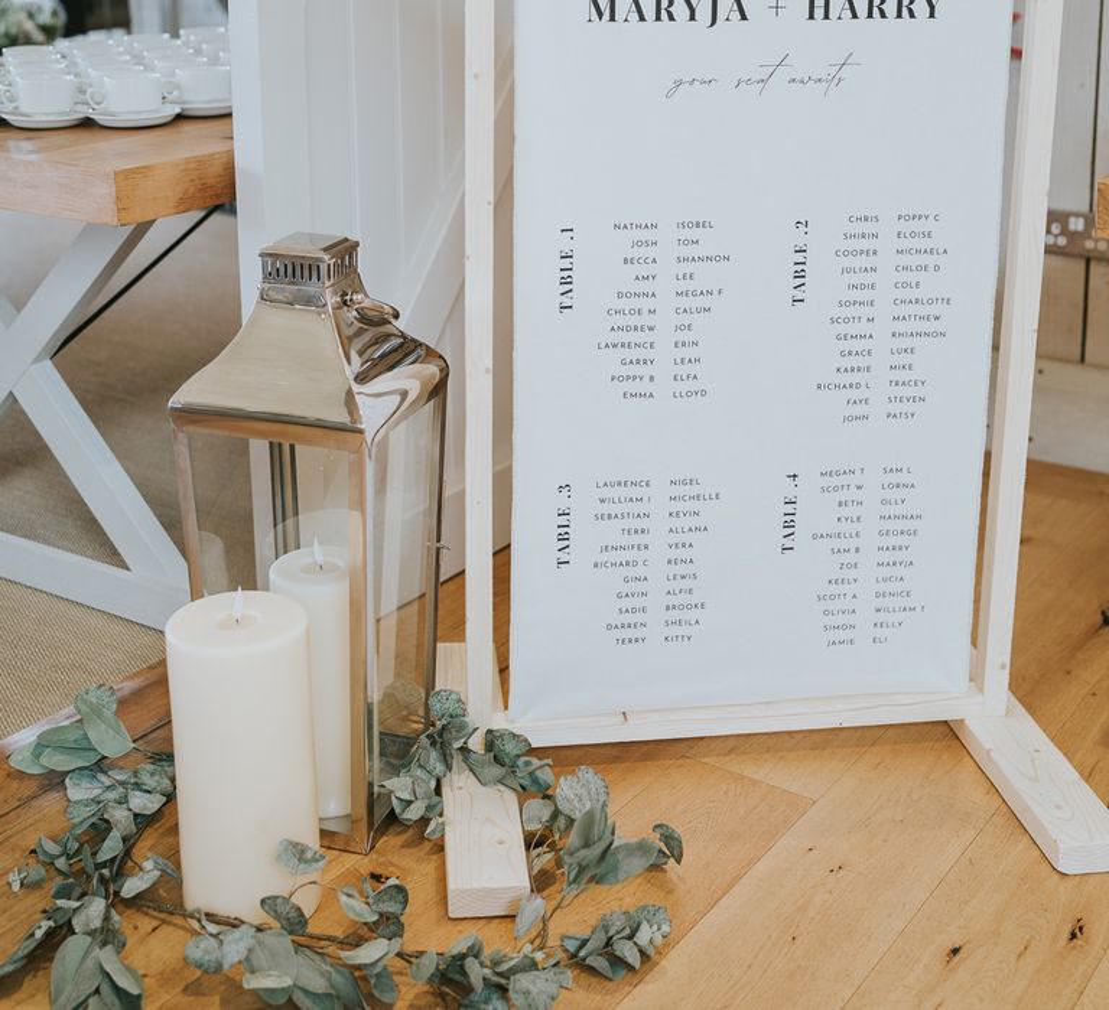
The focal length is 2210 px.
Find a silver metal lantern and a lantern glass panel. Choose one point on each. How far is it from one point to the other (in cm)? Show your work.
Silver metal lantern: at (325, 507), depth ≈ 191.3 cm
Lantern glass panel: at (406, 570), depth ≈ 197.7 cm
Offset in the image plane ≈ 8.7 cm
Depth offset = 197.7 - 191.3 = 6.4 cm
Total distance = √(offset in the image plane² + depth offset²) = √(8.7² + 6.4²) = 10.8 cm
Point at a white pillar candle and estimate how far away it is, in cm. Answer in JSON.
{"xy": [241, 748], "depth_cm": 178.8}
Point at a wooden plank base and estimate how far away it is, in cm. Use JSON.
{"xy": [478, 828], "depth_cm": 195.6}
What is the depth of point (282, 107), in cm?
213.9
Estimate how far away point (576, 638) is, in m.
2.043
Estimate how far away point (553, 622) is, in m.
2.032
